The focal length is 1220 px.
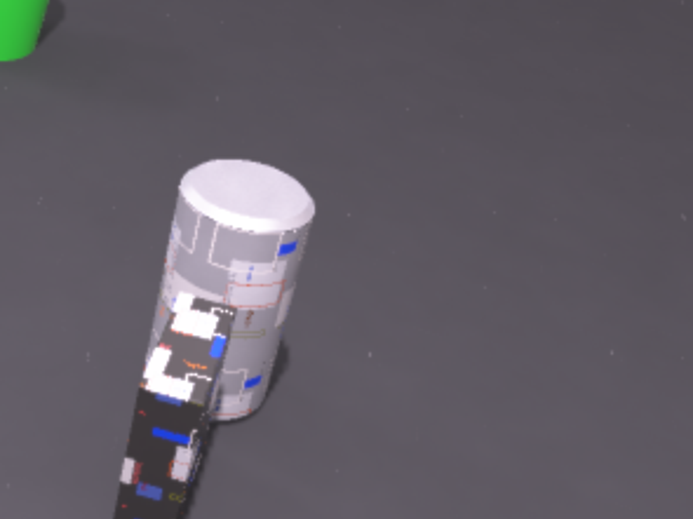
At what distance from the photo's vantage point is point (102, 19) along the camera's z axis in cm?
105.4

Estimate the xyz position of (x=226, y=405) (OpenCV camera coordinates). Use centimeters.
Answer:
(-6.1, 7.4, 61.7)

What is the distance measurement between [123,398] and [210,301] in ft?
0.316

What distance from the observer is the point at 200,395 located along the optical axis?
50.0cm

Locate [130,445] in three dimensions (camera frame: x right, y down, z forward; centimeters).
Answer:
(-9.2, 7.9, 51.1)

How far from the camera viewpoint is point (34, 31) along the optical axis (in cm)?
94.6

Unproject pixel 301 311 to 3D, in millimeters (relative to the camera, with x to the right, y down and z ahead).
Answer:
(-27, 31, 737)

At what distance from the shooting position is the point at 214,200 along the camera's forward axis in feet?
1.872

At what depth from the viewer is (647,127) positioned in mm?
1132

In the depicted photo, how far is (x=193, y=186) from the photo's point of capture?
57.7cm

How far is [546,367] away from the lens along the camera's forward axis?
0.751 meters

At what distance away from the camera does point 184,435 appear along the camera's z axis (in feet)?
1.659

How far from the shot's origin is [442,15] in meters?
1.272
